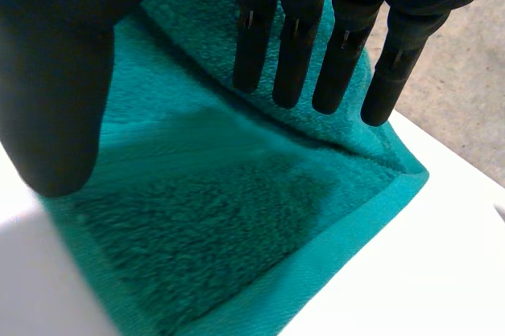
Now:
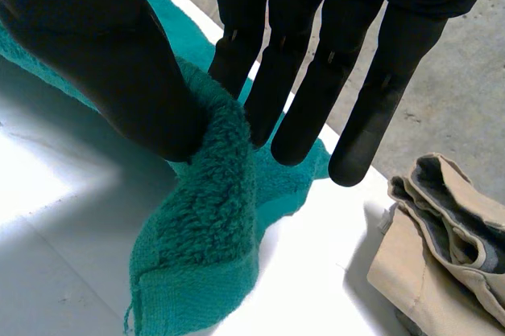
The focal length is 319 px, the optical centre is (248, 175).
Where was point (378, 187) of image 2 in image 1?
[491, 186]
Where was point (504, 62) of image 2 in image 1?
out of view
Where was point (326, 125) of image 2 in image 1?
[419, 128]
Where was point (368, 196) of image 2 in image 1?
[490, 196]
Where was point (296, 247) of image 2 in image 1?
[469, 246]
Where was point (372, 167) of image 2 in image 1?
[473, 167]
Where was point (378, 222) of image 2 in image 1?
out of view
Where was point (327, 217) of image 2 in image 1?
[474, 217]
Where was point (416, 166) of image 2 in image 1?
out of view
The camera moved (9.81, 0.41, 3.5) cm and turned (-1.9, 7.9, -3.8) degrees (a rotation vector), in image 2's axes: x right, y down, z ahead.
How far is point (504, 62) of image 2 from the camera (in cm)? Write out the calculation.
In image 1: out of view, so can't triangulate
Estimated depth ≈ 48.7 cm
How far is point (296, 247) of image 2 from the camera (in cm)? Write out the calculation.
In image 1: (469, 246)
Lens distortion: small
Without the rotation = (469, 246) rotated by (1.9, -7.9, 3.8) degrees = (404, 242)
Parallax in x = 404 - 296 = 108 px
Pixels from centre = 404 - 248 = 156 px
Depth = (focal length · move right - pixels from centre · move ahead) / parallax = (319 · 9.81 - 156 · 3.5) / 108 = (3129.39 - 546) / 108 = 2583.39 / 108 = 23.9 cm
